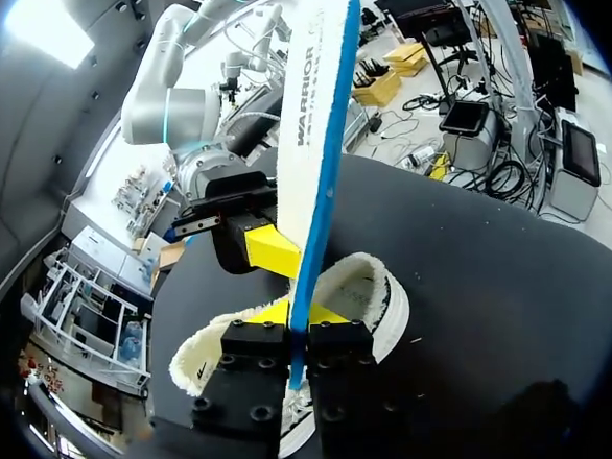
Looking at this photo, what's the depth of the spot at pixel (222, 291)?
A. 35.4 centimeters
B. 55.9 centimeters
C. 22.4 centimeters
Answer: A
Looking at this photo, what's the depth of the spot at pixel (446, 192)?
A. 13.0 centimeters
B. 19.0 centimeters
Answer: B
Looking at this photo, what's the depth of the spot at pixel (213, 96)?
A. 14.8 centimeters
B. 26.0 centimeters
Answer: B
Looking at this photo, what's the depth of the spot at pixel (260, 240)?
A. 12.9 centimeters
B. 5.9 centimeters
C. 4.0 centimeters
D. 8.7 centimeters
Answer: A
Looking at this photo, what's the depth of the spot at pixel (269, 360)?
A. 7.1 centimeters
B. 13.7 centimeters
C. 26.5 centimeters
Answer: A
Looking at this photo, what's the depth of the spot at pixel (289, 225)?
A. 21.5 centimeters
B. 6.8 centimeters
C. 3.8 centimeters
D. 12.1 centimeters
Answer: D
